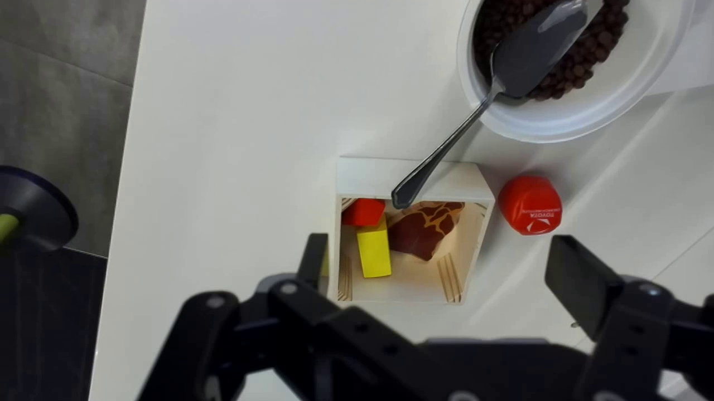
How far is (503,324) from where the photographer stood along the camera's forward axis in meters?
0.545

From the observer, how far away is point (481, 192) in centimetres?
35.3

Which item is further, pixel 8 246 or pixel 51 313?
pixel 51 313

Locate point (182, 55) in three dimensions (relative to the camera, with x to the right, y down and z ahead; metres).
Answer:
(-0.143, -0.119, 0.330)

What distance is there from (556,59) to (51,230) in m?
1.806

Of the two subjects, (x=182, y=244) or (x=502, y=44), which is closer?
(x=502, y=44)

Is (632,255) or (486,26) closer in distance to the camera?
(486,26)

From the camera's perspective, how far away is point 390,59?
33.8 centimetres

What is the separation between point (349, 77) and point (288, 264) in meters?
0.228

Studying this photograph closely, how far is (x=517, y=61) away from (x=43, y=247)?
1.869 metres

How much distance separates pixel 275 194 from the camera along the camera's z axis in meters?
0.411

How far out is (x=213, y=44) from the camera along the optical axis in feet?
1.070

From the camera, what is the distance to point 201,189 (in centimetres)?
40.4

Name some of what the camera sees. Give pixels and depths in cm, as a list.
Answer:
- wooden box (367, 176): 36.3 cm
- tabletop (239, 139): 37.5 cm
- bowl (543, 132): 32.5 cm
- cake slicer (524, 63): 31.3 cm

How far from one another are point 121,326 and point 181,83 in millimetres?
345

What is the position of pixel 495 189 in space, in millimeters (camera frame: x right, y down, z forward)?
(138, -13, 418)

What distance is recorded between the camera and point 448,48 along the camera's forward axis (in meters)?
0.335

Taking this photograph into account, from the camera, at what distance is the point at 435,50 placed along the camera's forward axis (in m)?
0.335
